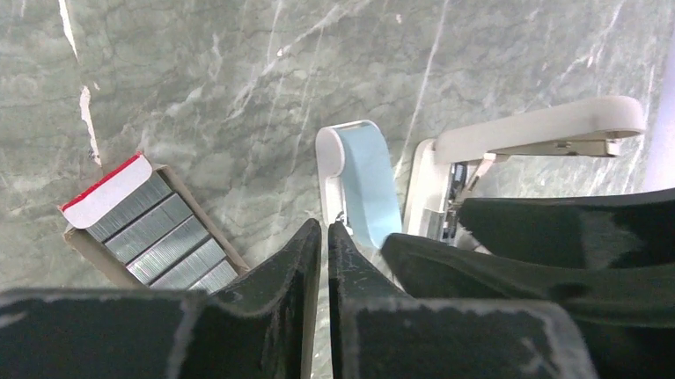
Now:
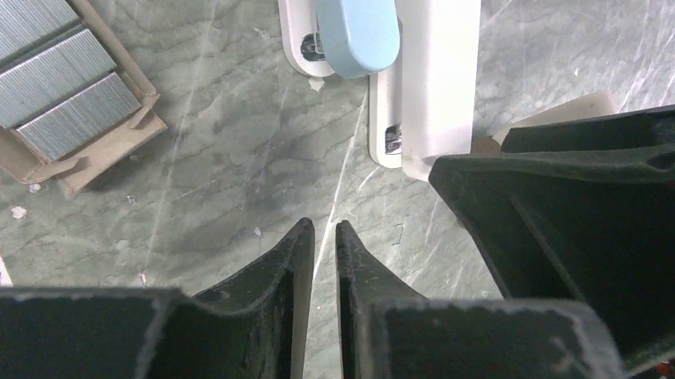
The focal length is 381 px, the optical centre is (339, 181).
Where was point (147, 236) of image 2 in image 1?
hidden
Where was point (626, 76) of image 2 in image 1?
[589, 173]
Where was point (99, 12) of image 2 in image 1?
[214, 221]
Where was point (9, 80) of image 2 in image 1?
[170, 276]
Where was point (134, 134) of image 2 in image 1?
hidden
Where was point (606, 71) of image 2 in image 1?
[570, 174]
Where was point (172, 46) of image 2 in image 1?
[255, 232]
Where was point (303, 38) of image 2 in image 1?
[337, 214]
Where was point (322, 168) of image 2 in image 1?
hidden
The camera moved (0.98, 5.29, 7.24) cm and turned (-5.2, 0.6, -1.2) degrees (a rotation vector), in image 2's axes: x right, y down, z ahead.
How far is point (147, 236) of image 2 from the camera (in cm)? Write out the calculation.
Match in image 1: hidden, so can't triangulate
Estimated depth ~ 14.0 cm
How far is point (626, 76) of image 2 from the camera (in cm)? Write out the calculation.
Match in image 1: (589, 173)
Lens distortion: small
With the camera's turn undone = (589, 173) rotated by (5.2, -0.6, 1.2) degrees = (585, 144)
Parallax in y = 144 - 76 = 68 px
Pixels from centre = 144 - 181 = -37 px
Depth = (focal length * move down - pixels from centre * move ahead) / parallax = (381 * 5.29 - (-37) * 7.24) / 68 = (2015.49 - (-267.88)) / 68 = 2283.37 / 68 = 33.6 cm
